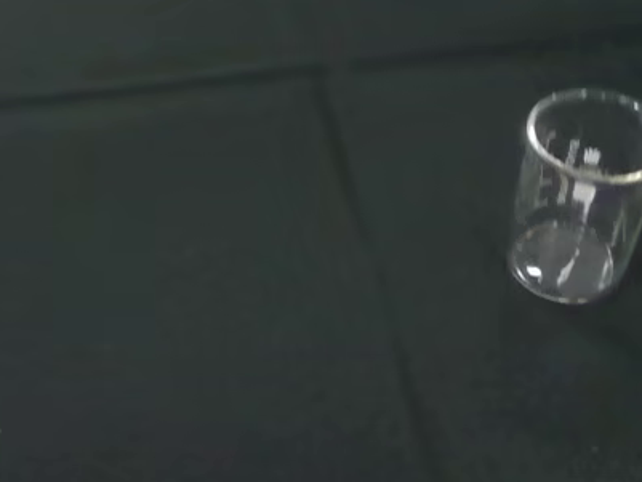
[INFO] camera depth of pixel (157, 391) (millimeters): 507
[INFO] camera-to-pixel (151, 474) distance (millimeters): 475
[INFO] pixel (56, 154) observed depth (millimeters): 631
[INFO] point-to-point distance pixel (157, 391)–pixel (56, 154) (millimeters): 203
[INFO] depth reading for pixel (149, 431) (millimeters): 491
